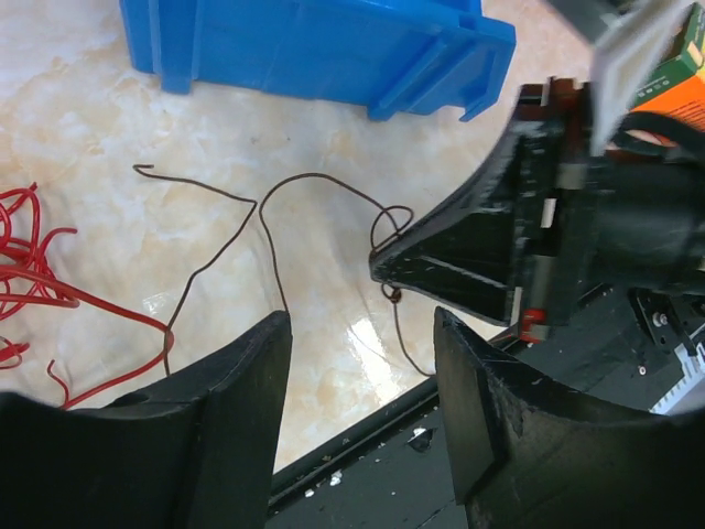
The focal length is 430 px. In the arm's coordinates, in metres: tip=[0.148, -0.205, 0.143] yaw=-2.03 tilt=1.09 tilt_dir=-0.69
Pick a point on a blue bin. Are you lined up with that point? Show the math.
Blue bin: at (388, 55)
Spot straight below the gripper: (277, 328)
Error right in the picture: about 0.041 m
Error up in the picture: about 0.152 m
Picture right, in the arm's axes = (cos(yaw), sin(yaw)) = (cos(-2.03), sin(-2.03)) = (-0.443, -0.896)
Picture up, in the arm's axes = (-sin(yaw), cos(yaw)) = (0.896, -0.443)
Move = error right * picture right + error up * picture up = 0.041 * (-0.443, -0.896) + 0.152 * (0.896, -0.443) = (0.118, -0.104) m
Goal = tip + move = (0.148, -0.205) + (0.118, -0.104) = (0.266, -0.309) m
Length of the move = sqrt(0.118^2 + (-0.104)^2) = 0.157 m
Lined up (within 0.02 m)? 0.157 >= 0.02, so no
